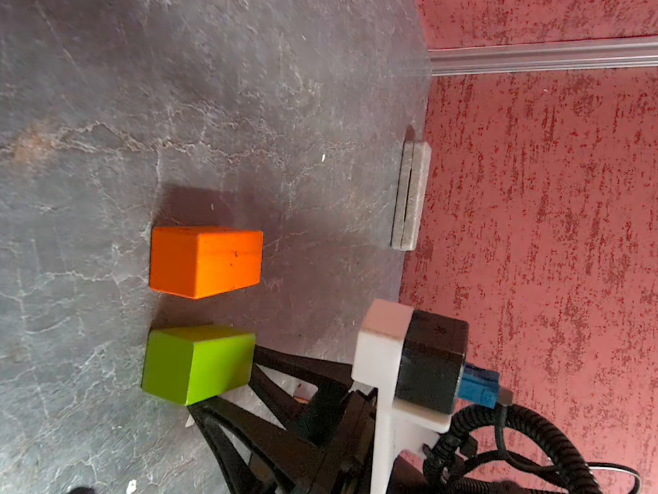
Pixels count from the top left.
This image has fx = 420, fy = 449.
pixel (649, 371) depth:
718 millimeters.
3D distance between pixel (299, 79) and pixel (333, 9):
90 millimeters.
pixel (99, 421) depth from viewpoint:
183 millimeters.
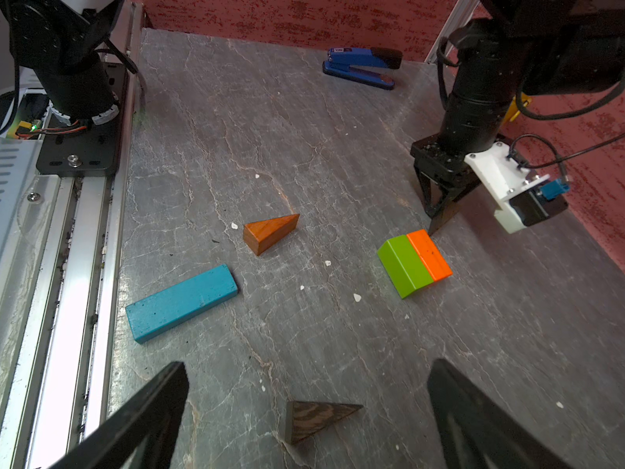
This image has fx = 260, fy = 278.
pixel (529, 186) depth:
259 millimeters.
3D distance between pixel (425, 68) and pixel (496, 409):
755 millimeters.
pixel (549, 443) depth from viewpoint:
272 millimeters.
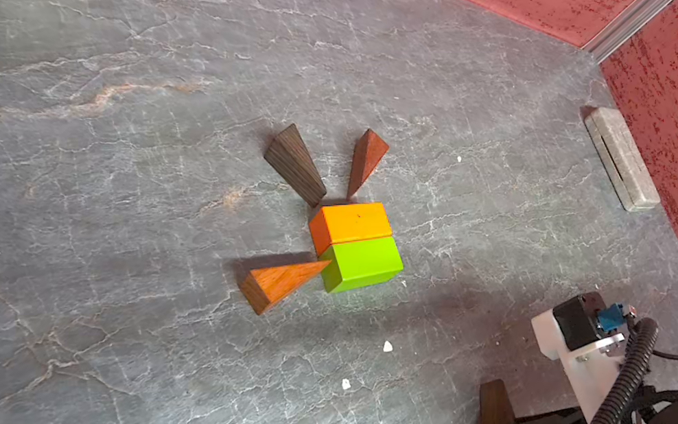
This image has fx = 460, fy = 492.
pixel (596, 374) depth:
287 millimeters.
3D distance between pixel (503, 12) and pixel (125, 143):
658 millimeters.
pixel (136, 71) depth from viewpoint:
395 millimeters.
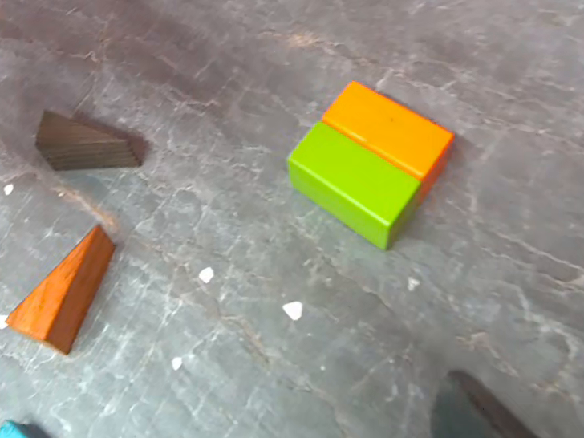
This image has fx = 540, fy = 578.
pixel (183, 316) depth:
291 millimeters.
3D distance between pixel (508, 229) and pixel (580, 21):
145 millimeters.
pixel (58, 398) depth from viewpoint:
276 millimeters.
